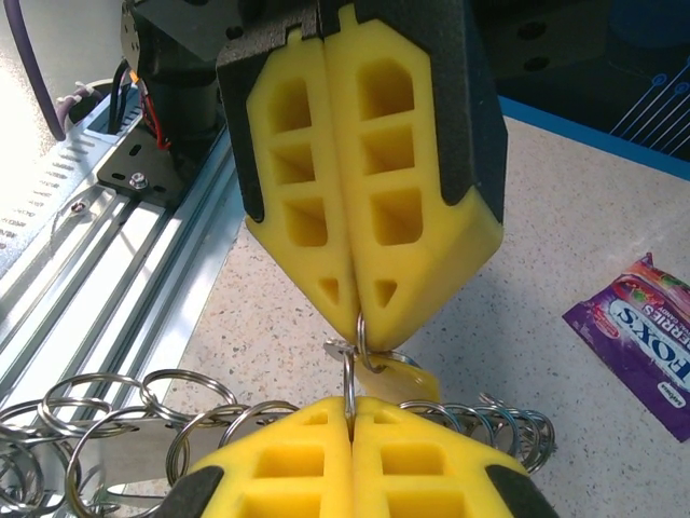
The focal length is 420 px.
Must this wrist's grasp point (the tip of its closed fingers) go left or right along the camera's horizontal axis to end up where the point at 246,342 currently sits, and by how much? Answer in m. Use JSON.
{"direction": "left", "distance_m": 0.074}

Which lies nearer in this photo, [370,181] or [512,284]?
[370,181]

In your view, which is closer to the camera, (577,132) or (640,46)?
(640,46)

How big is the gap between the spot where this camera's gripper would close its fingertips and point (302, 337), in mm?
231

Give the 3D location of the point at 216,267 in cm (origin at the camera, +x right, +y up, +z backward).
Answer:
(-10.6, -0.3, -34.2)

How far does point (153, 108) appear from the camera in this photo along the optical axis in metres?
0.35

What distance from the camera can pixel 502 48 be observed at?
0.11m

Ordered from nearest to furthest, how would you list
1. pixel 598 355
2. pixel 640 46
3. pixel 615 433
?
1. pixel 615 433
2. pixel 598 355
3. pixel 640 46

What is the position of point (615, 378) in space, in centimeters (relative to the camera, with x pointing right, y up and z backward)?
(24.2, -10.3, -37.7)

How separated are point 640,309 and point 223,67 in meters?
0.45

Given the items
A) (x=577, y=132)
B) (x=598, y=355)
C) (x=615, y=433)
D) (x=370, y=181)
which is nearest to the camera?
(x=370, y=181)

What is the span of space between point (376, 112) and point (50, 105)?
286mm

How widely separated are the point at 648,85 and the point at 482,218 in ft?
2.37

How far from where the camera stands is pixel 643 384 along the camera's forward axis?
0.37 metres

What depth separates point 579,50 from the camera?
10.7 cm

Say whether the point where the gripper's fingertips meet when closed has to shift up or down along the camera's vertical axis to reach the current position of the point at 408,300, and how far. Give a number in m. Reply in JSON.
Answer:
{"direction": "up", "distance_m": 0.027}

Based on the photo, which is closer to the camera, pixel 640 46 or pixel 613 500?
pixel 613 500

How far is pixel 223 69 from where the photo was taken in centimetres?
9.0

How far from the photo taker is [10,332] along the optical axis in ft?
0.88

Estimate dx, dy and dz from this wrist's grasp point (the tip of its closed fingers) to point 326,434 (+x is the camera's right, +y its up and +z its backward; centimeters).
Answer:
(-0.5, 0.5, 2.0)

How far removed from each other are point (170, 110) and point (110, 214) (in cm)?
10.2

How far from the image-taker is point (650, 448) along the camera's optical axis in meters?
0.34

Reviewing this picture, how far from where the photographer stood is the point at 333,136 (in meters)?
0.08

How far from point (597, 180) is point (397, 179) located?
59.9 centimetres

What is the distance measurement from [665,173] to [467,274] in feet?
2.36

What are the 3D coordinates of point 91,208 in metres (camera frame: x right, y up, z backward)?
(-0.204, 0.044, -0.335)

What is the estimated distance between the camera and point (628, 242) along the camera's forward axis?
504mm
